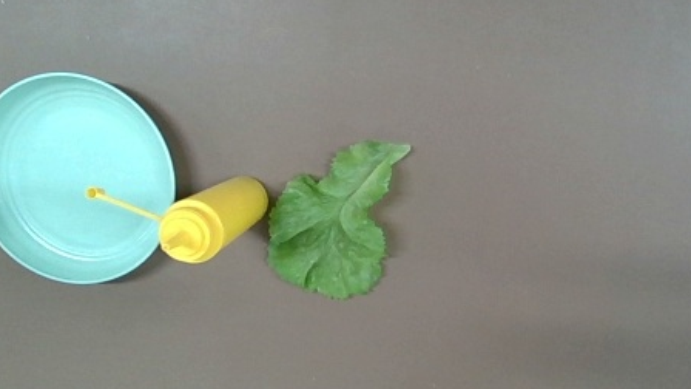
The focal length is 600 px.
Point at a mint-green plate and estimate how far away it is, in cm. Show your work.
Pixel: (60, 133)
Edges: (35, 271), (104, 82)
Apparent span = sqrt((104 - 35)**2 + (271 - 82)**2) = 201 px
Physical span ~ 19.6 cm
Depth = focal length * physical span / apparent span = 600 * 19.6 / 201 = 58.5 cm
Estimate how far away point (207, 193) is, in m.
0.457
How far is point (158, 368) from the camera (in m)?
0.607
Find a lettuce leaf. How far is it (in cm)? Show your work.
Pixel: (324, 241)
Edges: (315, 291), (347, 148)
Apparent span = sqrt((347 - 315)**2 + (291 - 148)**2) = 147 px
Physical span ~ 14.1 cm
Depth = focal length * physical span / apparent span = 600 * 14.1 / 147 = 57.6 cm
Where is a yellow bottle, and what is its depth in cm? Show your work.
Pixel: (204, 221)
Edges: (202, 192), (224, 245)
Apparent span = sqrt((224 - 202)**2 + (245 - 192)**2) = 57 px
Physical span ~ 4.4 cm
Depth = focal length * physical span / apparent span = 600 * 4.4 / 57 = 46.3 cm
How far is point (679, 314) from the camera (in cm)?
56.5
